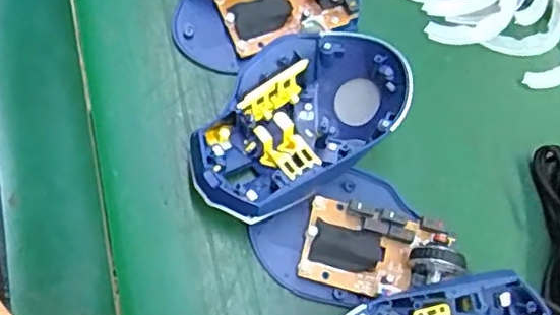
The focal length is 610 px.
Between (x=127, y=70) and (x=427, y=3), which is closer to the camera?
(x=127, y=70)

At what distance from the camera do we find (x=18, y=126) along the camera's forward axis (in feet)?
1.05

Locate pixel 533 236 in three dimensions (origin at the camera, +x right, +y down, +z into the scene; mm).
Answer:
(137, 43, 351)

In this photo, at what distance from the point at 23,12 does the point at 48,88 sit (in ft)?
0.16

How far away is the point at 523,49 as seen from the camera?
385mm

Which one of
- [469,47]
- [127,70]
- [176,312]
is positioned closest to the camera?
[176,312]

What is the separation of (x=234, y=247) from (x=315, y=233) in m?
0.04

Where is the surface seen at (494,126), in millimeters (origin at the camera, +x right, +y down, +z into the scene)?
(122, -17, 370)

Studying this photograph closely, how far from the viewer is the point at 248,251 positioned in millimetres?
321

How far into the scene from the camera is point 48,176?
1.031ft

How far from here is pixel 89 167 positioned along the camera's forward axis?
0.32m

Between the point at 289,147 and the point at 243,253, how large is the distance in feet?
0.20

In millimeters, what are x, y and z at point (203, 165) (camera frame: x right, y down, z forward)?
(-39, 4, 302)

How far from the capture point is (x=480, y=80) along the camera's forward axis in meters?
0.38

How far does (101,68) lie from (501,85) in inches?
9.22

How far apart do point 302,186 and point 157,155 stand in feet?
0.28

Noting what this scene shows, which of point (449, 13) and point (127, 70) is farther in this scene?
point (449, 13)

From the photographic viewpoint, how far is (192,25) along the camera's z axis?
0.36m

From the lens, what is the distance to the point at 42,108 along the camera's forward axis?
327mm

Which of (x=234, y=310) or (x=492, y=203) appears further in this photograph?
(x=492, y=203)

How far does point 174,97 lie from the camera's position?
345mm

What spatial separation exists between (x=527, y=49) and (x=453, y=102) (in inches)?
2.23

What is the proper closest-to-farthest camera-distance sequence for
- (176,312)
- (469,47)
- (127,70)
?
1. (176,312)
2. (127,70)
3. (469,47)
